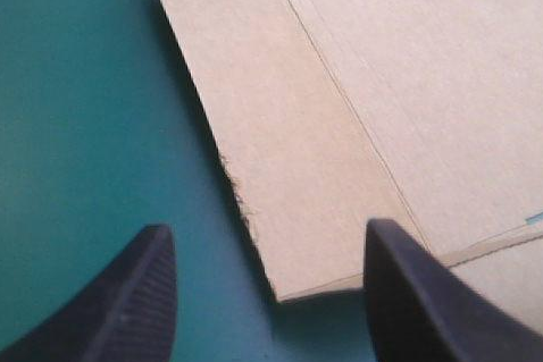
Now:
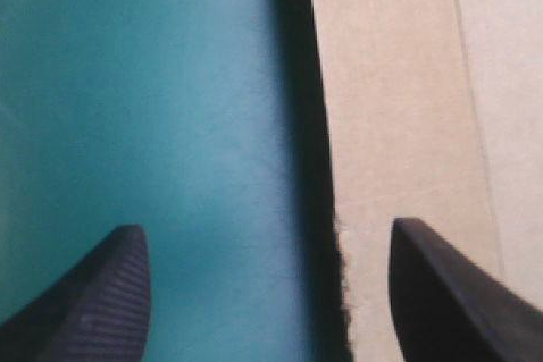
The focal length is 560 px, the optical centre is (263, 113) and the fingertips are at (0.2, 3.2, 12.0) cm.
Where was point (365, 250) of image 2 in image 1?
[251, 174]
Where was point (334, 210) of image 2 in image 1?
[218, 151]
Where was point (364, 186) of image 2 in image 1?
[241, 133]
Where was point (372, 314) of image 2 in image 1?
[268, 219]
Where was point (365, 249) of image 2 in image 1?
[251, 173]
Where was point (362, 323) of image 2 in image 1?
[260, 225]
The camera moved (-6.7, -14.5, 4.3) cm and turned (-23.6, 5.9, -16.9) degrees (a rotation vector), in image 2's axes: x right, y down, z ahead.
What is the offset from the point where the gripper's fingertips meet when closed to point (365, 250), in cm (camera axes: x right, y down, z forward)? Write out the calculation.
In image 1: (251, 174)
Lens distortion: small
Corrected for the turn = (251, 174) rotated by (23.6, -5.9, 16.9) degrees = (209, -75)
Parallax in y = -75 − 250 = -325 px
Pixels from centre = -75 − 113 = -188 px
Depth = (focal length × move down − pixels from centre × move ahead) / parallax = (560 × (-14.5) − (-188) × 4.3) / (-325) = (-8120 − (-808.4)) / (-325) = -7311.6 / (-325) = 22.5 cm
Right of the camera = (x − centre x) × depth / focal length = (365 − 263) × 22.5 / 560 = 4.1 cm
Down from the camera = (y − centre y) × depth / focal length = (250 − 113) × 22.5 / 560 = 5.5 cm
From the fingertips = (right, down, depth) − fingertips = (4.1, 5.5, 22.5) − (0.2, 3.2, 12.0) = (3.9, 2.3, 10.5) cm
Would closing now pinch that exact spot? no
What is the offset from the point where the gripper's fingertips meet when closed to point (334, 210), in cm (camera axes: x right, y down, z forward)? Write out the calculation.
In image 1: (218, 151)
Lens distortion: small
Corrected for the turn = (218, 151) rotated by (23.6, -5.9, 16.9) degrees = (181, -111)
Parallax in y = -111 − 210 = -321 px
Pixels from centre = -111 − 113 = -224 px
Depth = (focal length × move down − pixels from centre × move ahead) / parallax = (560 × (-14.5) − (-224) × 4.3) / (-321) = (-8120 − (-963.2)) / (-321) = -7156.8 / (-321) = 22.3 cm
Right of the camera = (x − centre x) × depth / focal length = (334 − 263) × 22.3 / 560 = 2.8 cm
Down from the camera = (y − centre y) × depth / focal length = (210 − 113) × 22.3 / 560 = 3.9 cm
From the fingertips = (right, down, depth) − fingertips = (2.8, 3.9, 22.3) − (0.2, 3.2, 12.0) = (2.6, 0.7, 10.3) cm
Would closing now pinch that exact spot? no
